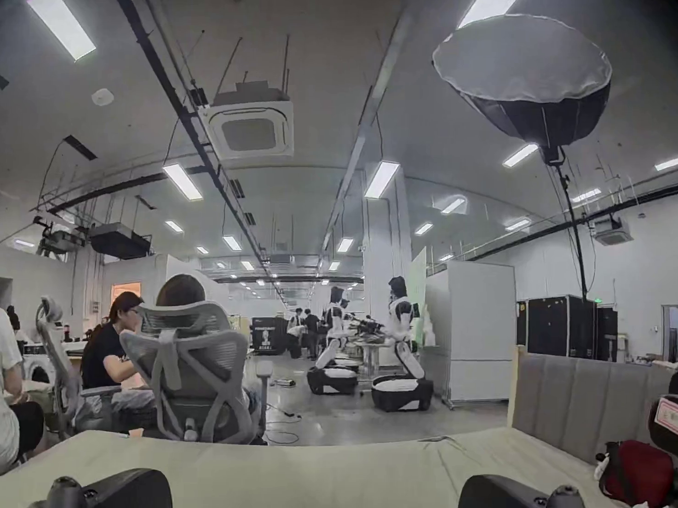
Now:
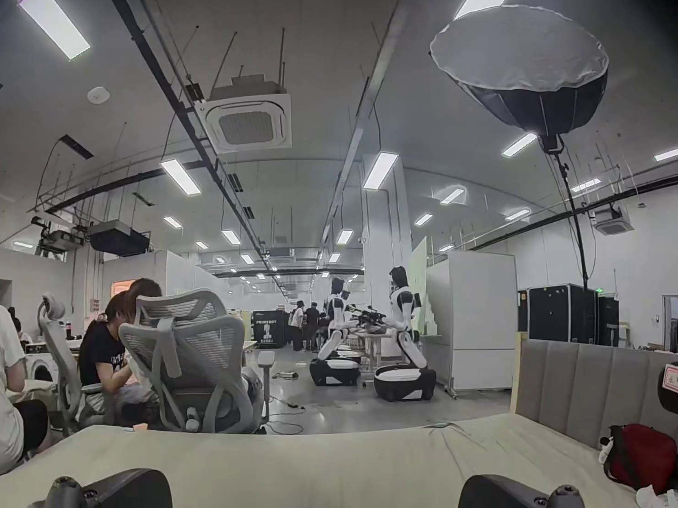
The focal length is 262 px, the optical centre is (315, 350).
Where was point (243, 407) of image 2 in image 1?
[241, 418]
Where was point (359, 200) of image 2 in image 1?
[359, 208]
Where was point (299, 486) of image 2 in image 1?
[292, 499]
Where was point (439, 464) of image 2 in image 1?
[432, 479]
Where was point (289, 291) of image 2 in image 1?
[289, 298]
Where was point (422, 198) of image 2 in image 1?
[423, 207]
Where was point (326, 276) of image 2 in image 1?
[326, 283]
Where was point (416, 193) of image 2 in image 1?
[417, 202]
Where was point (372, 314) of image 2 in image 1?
[370, 323]
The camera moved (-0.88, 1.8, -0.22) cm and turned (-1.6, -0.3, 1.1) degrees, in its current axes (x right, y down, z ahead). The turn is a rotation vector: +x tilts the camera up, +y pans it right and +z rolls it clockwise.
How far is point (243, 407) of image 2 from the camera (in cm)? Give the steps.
In image 1: (241, 418)
Lens distortion: small
Corrected for the turn = (241, 418) rotated by (1.6, 0.3, -1.1) degrees = (244, 412)
Disparity in y = 412 - 407 = 5 px, too small to triangulate
Depth ≈ 108.8 cm
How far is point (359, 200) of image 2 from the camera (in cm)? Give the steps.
In image 1: (359, 208)
Lens distortion: too large to triangulate
Depth ≈ 610.6 cm
